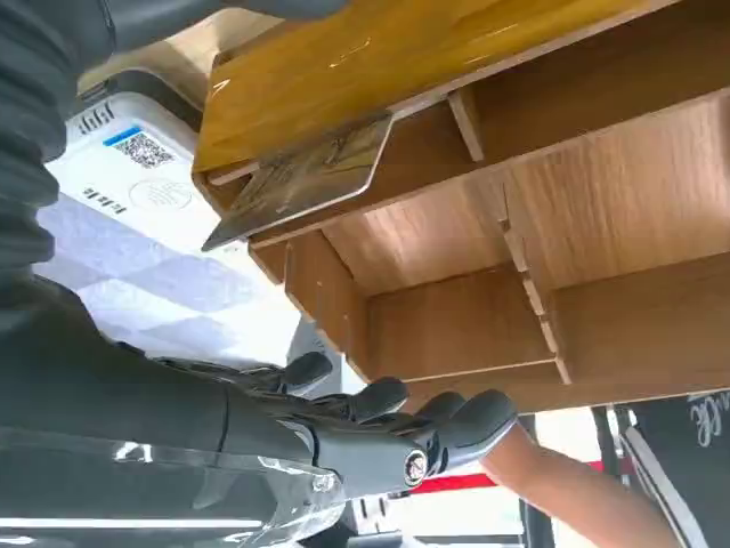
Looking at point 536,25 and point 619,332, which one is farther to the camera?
point 619,332

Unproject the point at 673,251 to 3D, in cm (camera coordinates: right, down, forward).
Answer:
(14.3, -1.0, 22.1)

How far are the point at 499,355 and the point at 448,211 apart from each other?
0.232 ft

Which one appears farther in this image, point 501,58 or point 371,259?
point 371,259

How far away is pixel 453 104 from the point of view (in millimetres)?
146

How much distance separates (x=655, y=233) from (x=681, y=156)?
39 millimetres

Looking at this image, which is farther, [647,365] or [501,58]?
[647,365]

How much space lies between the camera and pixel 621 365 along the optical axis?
0.719 feet

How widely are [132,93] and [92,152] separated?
39mm

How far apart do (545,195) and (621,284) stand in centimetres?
6.4

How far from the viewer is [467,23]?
0.141 metres

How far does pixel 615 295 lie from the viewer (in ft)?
0.766

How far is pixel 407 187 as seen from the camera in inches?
6.69

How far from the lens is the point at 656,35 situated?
0.143 meters

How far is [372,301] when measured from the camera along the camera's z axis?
0.276 m

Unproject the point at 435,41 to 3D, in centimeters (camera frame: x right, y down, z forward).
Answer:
(2.1, -6.9, 14.5)

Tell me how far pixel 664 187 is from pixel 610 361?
80 millimetres

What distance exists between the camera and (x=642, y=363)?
0.215m

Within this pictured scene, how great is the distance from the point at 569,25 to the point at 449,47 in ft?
0.110

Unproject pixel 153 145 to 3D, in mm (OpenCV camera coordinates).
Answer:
(-94, -57, 223)

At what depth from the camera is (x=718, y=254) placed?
21.8cm
